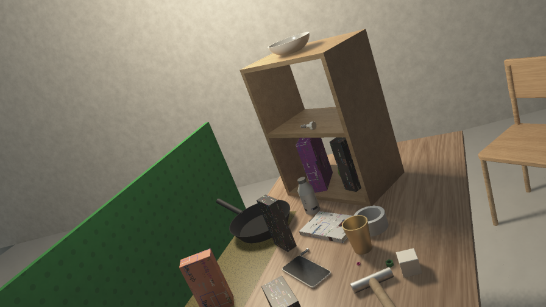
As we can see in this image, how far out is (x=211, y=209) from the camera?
2.032 meters

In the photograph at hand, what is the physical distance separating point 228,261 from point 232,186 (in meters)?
0.826

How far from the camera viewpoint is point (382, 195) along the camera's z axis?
57.81 inches

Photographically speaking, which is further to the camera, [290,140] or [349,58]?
[290,140]

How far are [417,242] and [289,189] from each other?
64.4 cm

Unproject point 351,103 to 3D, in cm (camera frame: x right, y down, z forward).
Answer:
(25.1, -15.9, 134.2)

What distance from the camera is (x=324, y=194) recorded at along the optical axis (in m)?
1.592

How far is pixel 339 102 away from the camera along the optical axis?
4.275 ft

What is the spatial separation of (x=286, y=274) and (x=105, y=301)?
64.5cm

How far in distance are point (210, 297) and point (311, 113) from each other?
2.682ft

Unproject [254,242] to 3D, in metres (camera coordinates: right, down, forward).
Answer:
(-0.065, 0.312, 1.473)

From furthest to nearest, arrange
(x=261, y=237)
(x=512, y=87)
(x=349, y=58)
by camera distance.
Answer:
(x=512, y=87) → (x=261, y=237) → (x=349, y=58)

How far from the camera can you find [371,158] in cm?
142.3

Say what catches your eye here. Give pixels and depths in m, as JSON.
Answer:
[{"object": "bowl", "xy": [290, 45], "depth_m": 1.416}, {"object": "cube", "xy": [409, 262], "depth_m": 1.050}, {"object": "bottle", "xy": [308, 197], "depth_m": 1.495}, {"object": "book", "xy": [326, 227], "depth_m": 1.379}]

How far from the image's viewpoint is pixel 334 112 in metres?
1.581

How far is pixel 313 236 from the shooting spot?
1378 mm

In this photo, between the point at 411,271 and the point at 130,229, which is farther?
the point at 130,229

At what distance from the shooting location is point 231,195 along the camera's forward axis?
2.208 m
